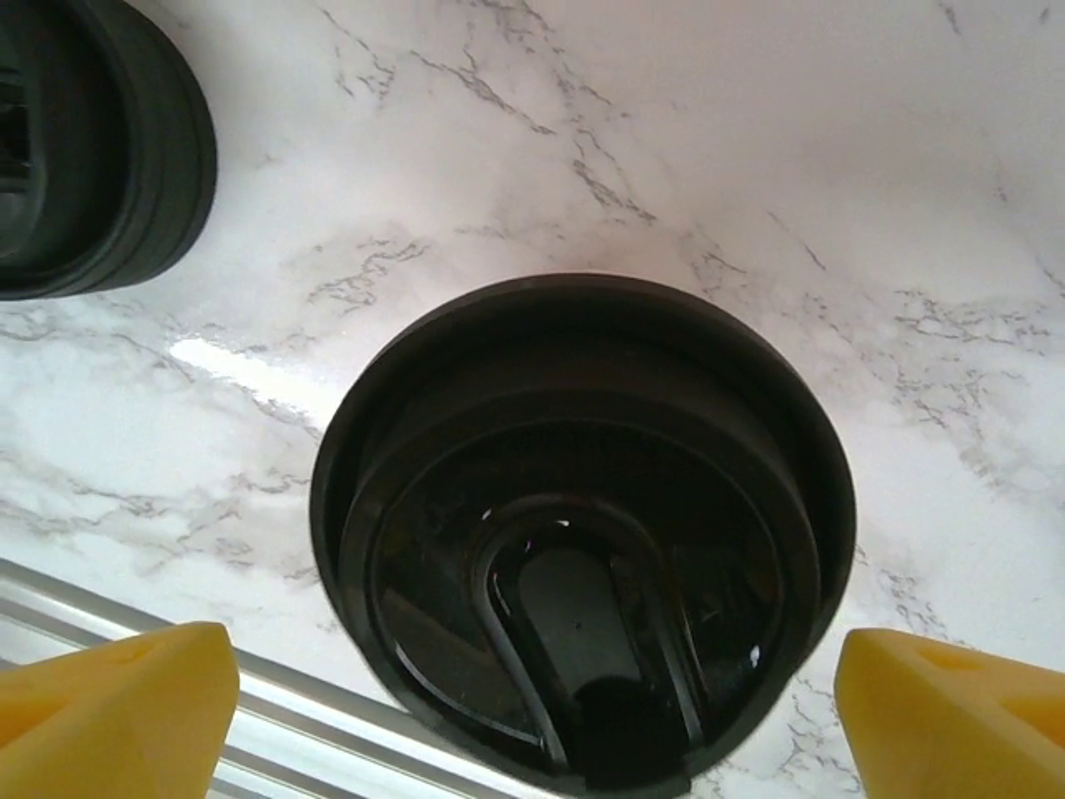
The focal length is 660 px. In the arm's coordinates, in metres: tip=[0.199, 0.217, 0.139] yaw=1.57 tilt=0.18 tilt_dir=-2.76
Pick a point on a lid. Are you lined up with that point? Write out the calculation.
Lid: pixel (583, 533)
Spot straight below the gripper: (540, 621)
Offset right in the image ≈ 0.006 m
Offset up in the image ≈ 0.016 m
Image right, in the arm's axes = (cos(yaw), sin(yaw)) = (cos(1.57), sin(1.57)) = (0.001, 1.000)
Image up, in the arm's axes = (-sin(yaw), cos(yaw)) = (-1.000, 0.001)
Move = offset right × image right + offset up × image up = 0.006 × (0.001, 1.000) + 0.016 × (-1.000, 0.001) = (-0.016, 0.006) m
Target = tip + move = (0.199, 0.217) + (-0.016, 0.006) = (0.183, 0.223) m
Distance to move = √((-0.016)² + 0.006²) = 0.017 m
Lined up (within 0.02 m)? 0.017 < 0.02, so yes
